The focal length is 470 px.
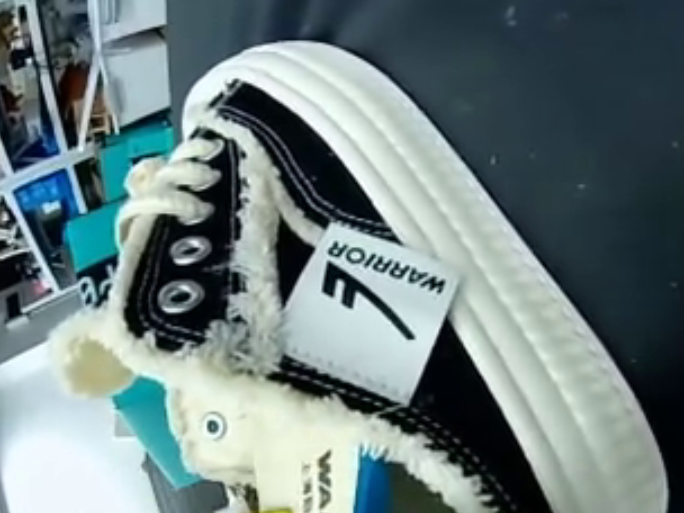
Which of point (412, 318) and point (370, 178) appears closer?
point (412, 318)

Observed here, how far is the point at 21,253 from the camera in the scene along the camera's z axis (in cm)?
310.5

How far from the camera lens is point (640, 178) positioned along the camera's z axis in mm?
87

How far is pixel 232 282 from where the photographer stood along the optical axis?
4.50 inches

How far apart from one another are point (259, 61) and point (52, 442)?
12.118 ft

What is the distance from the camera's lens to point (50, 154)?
258.0cm

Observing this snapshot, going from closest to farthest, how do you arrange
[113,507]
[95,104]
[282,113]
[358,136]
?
[358,136], [282,113], [95,104], [113,507]

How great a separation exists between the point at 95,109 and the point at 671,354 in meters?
1.67

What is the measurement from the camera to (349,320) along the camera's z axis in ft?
0.34

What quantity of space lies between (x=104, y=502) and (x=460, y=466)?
11.478ft

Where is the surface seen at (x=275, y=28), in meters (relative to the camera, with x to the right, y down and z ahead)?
(-0.033, -0.121, 0.223)

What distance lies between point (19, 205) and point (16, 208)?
22mm

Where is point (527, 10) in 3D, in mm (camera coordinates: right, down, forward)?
(43, -64, 100)

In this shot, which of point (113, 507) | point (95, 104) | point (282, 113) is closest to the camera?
point (282, 113)

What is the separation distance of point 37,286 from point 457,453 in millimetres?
4130

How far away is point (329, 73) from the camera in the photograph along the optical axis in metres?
0.15

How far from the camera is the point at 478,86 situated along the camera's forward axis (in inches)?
4.85

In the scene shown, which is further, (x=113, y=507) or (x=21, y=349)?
(x=21, y=349)

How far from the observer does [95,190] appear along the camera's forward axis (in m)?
2.98

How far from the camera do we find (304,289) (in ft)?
0.36

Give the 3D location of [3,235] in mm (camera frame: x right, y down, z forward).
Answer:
(-2412, -345, 2813)

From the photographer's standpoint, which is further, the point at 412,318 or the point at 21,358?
the point at 21,358

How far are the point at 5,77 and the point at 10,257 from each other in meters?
1.57
